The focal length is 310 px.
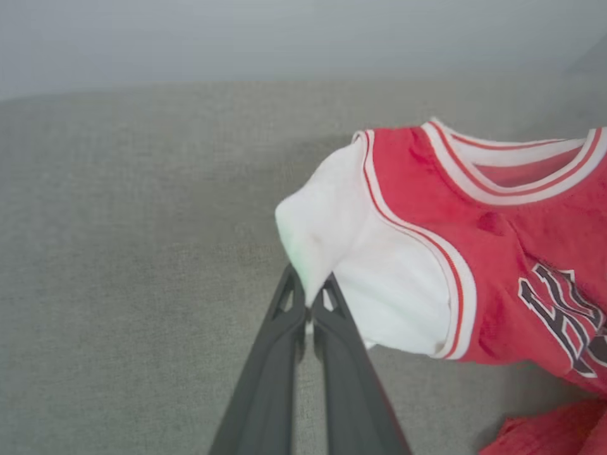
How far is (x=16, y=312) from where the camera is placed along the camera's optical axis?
0.709 ft

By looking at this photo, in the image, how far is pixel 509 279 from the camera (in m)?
0.197

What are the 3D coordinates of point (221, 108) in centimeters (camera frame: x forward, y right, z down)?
(29.4, -7.6, -11.1)

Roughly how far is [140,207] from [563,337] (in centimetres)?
31.6

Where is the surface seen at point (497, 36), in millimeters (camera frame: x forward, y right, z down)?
(470, 301, -297)

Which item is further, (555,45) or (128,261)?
(555,45)

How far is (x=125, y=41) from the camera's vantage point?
0.379 m

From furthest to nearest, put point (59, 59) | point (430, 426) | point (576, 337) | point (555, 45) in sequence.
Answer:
point (555, 45), point (59, 59), point (430, 426), point (576, 337)

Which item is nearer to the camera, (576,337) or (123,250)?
(576,337)

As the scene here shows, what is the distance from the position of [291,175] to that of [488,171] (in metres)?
0.159

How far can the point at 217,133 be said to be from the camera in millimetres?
282

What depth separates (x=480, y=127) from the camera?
320 mm

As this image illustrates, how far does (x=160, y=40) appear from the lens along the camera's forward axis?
1.274ft

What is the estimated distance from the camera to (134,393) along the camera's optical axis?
20.6 cm

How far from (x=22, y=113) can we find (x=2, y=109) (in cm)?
2.1

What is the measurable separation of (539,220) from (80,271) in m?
0.345

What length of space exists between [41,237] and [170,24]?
0.937 feet

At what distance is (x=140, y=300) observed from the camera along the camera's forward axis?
225 mm

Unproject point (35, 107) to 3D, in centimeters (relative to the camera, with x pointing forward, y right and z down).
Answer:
(28.0, -24.1, -10.9)

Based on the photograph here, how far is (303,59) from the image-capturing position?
0.451 meters

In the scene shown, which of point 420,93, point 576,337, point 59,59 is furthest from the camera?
point 59,59

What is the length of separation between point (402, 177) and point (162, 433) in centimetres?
23.8

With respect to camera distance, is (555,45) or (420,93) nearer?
(420,93)
